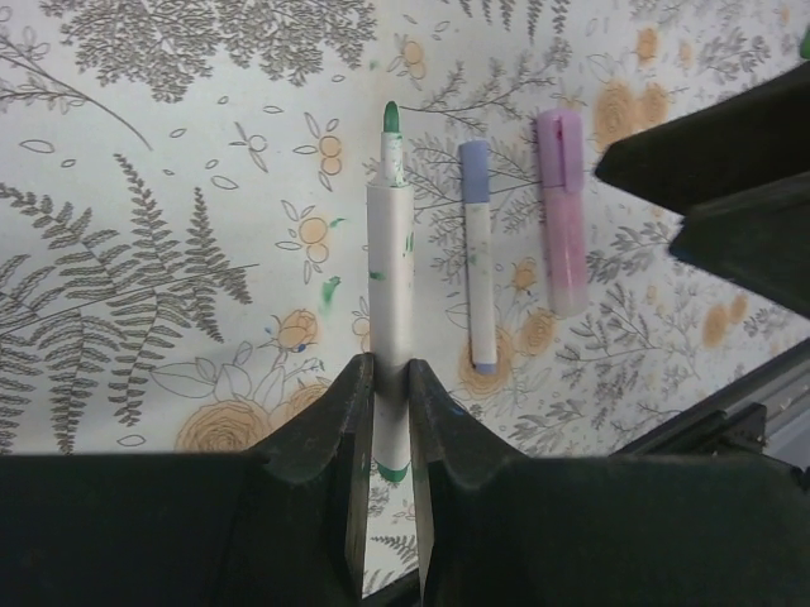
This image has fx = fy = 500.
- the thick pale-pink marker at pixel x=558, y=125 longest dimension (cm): 11.8
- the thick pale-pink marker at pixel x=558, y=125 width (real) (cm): 2.0
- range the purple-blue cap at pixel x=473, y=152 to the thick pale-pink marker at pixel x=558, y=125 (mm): 55
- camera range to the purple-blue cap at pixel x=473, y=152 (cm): 24.3
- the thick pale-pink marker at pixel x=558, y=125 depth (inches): 10.3
